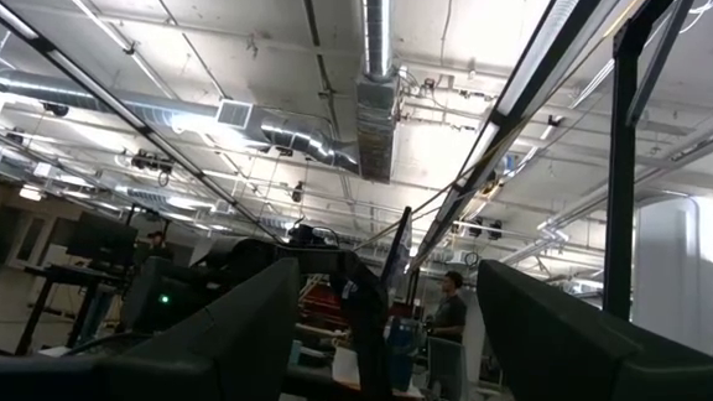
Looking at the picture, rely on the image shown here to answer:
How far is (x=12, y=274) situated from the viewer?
12.988 ft

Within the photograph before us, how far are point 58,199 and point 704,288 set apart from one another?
610.4 centimetres

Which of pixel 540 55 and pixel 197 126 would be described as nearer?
pixel 540 55

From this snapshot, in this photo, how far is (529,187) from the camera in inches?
144.48

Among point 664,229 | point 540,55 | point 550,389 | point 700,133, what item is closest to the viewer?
point 550,389

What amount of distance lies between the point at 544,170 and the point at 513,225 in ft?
4.065

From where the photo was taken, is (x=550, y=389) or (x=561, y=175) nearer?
(x=550, y=389)

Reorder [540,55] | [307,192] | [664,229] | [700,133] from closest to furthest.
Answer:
[540,55], [700,133], [664,229], [307,192]

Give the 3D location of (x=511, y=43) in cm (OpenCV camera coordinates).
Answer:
(87.9, -88.6, 227.6)

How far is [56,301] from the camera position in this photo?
324.9 cm

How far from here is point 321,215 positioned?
5158mm

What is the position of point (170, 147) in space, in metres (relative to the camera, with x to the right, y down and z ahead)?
(-1.996, -0.562, 4.275)

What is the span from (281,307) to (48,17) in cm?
395.2

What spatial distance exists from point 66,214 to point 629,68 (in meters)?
5.401

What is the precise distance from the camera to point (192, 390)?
0.051 metres

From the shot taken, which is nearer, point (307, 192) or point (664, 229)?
point (664, 229)

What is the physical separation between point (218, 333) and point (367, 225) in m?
5.198

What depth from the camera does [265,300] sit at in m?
0.079

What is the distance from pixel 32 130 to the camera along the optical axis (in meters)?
4.563

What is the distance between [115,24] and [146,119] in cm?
79.0

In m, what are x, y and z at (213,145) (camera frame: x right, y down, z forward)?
(-1.532, -0.588, 4.287)

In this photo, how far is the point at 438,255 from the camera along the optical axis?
4.615 meters

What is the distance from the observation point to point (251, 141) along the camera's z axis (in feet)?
11.115
